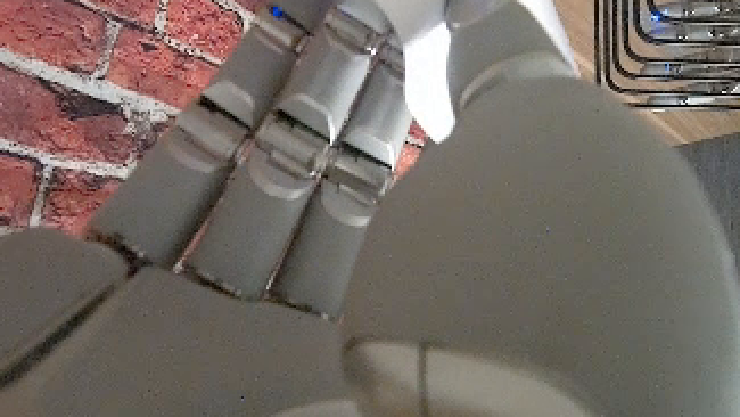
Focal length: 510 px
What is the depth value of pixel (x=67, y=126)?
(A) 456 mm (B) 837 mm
A

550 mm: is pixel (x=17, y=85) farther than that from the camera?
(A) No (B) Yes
A

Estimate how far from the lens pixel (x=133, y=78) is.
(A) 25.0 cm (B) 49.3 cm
B

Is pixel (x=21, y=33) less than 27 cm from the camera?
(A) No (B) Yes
A

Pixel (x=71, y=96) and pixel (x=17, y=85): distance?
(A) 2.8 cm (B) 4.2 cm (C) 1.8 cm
B

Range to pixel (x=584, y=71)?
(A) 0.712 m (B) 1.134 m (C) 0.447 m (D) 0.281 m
A

